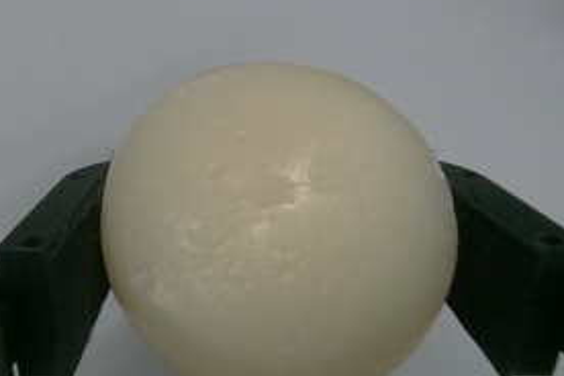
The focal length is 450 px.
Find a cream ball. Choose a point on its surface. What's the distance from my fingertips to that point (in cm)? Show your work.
Where the fingertips would meet: pixel (258, 193), depth ≈ 11.4 cm
Cream ball: pixel (278, 225), depth ≈ 6.8 cm
Ahead = object depth - fingertip depth = 6.8 - 11.4 = -4.6 cm
Right of the fingertips ≈ -0.1 cm
Down from the fingertips ≈ 0.2 cm
Distance = sqrt(ahead^2 + right^2 + down^2) = sqrt((-4.6)^2 + (-0.1)^2 + 0.2^2) = 4.6 cm
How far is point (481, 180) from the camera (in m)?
0.087
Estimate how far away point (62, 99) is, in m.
0.192
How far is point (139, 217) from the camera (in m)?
0.073
